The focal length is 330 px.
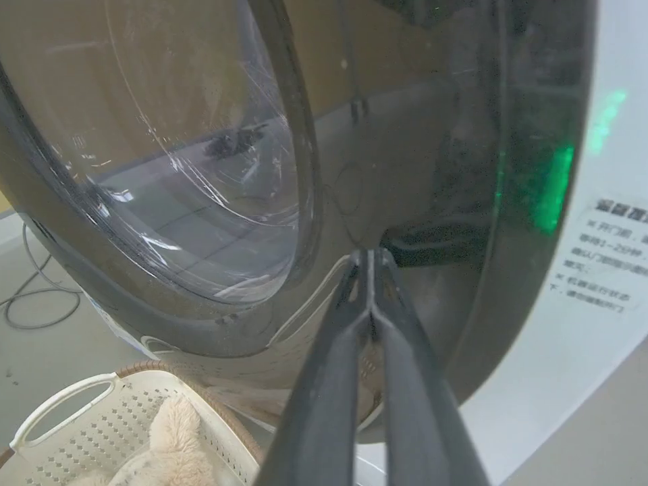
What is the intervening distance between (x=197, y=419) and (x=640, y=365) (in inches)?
31.56

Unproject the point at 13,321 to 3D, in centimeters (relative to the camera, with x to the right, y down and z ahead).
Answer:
(-63.4, 16.1, 71.8)

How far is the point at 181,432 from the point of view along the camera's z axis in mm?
442

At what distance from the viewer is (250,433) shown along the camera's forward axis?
385 millimetres

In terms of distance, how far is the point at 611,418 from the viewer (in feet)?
1.63

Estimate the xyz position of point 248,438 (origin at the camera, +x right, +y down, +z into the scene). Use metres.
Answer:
(-0.085, 0.221, 0.380)

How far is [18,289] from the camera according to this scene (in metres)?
0.79

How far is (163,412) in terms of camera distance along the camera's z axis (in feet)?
1.51

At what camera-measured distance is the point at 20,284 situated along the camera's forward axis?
2.631 ft

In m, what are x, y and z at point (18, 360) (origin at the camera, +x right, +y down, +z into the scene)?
(-0.562, 0.217, 0.645)

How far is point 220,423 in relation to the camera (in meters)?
0.42

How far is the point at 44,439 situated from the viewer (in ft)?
1.28

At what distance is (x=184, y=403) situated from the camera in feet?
1.51
